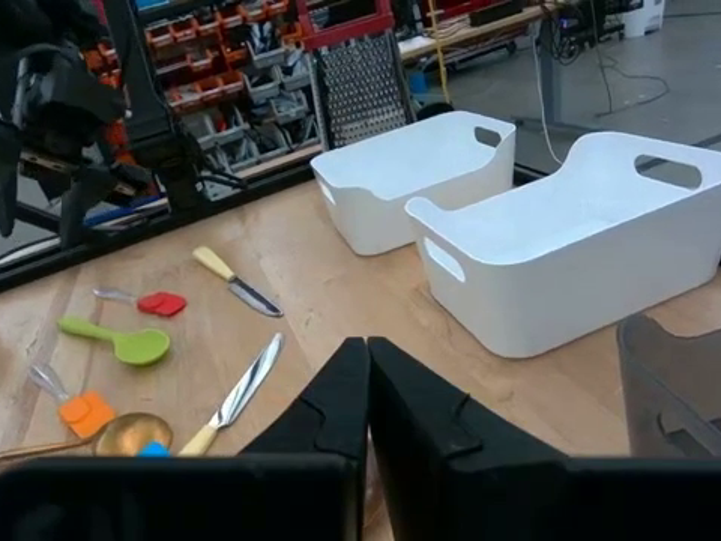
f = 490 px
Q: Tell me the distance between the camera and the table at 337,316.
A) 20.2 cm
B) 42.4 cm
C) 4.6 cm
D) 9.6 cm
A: B
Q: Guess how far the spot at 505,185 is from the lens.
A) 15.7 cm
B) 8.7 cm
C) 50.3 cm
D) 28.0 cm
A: C
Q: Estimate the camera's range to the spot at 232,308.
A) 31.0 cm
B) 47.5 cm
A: B
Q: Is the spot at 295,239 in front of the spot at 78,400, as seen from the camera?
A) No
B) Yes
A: A
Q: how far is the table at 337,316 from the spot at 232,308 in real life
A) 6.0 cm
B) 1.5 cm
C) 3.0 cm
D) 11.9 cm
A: D
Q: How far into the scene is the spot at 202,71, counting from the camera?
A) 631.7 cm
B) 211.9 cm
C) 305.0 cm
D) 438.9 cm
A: B
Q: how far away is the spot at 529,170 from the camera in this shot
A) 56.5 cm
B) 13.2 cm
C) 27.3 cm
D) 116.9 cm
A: A
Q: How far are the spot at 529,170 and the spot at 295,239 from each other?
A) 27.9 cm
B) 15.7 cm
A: A
